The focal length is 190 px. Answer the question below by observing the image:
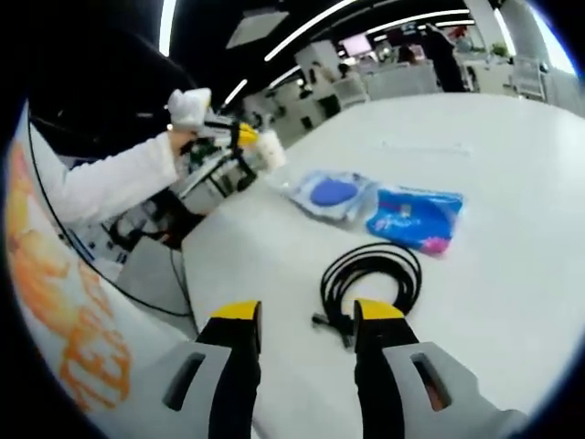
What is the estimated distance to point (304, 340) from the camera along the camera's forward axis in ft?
0.614

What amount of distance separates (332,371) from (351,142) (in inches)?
22.81

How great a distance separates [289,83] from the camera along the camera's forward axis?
12.281 feet

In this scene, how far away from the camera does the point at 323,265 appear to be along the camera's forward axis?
263 mm

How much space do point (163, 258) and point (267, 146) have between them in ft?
1.449

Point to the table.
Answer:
(512, 165)

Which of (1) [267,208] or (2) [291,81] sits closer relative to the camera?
(1) [267,208]

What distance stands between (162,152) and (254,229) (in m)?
0.266

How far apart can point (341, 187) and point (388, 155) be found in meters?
0.156

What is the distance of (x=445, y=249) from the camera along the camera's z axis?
0.561 ft

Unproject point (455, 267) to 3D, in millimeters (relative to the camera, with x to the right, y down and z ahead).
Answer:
(171, 59, 159)

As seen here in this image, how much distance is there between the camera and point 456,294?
13.9cm

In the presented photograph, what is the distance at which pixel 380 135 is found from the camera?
50.2 centimetres

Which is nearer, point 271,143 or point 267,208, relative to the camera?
point 271,143

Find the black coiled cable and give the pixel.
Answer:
(366, 279)

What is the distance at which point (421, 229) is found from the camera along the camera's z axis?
211 mm

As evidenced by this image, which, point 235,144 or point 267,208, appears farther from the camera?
point 267,208

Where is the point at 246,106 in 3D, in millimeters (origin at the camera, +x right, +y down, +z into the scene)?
(-1373, -2668, 4129)

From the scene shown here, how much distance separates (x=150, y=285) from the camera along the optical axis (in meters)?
0.329
